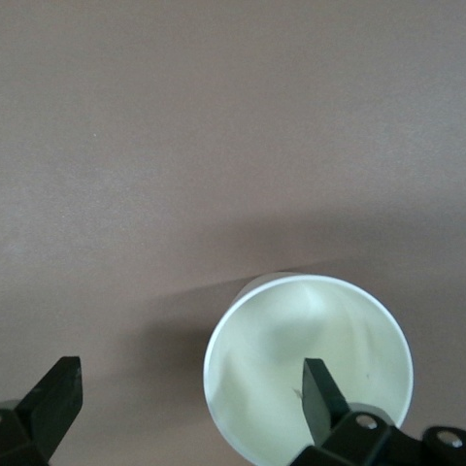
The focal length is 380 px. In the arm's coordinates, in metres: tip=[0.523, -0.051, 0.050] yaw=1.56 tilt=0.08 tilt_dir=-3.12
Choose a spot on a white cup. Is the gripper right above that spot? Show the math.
White cup: at (284, 319)
Where the gripper would land: (198, 341)
Error right in the image ≈ 0.051 m
Error up in the image ≈ 0.013 m
Image right, in the arm's axes = (cos(yaw), sin(yaw)) = (cos(1.56), sin(1.56)) = (0.011, 1.000)
Image up, in the arm's axes = (-sin(yaw), cos(yaw)) = (-1.000, 0.011)
Move = error right × image right + error up × image up = 0.051 × (0.011, 1.000) + 0.013 × (-1.000, 0.011) = (-0.012, 0.051) m
Target = tip + move = (0.523, -0.051) + (-0.012, 0.051) = (0.511, 0.000) m
Length of the move = √((-0.012)² + 0.051²) = 0.052 m
Lined up (within 0.02 m)? 0.052 ≥ 0.02, so no
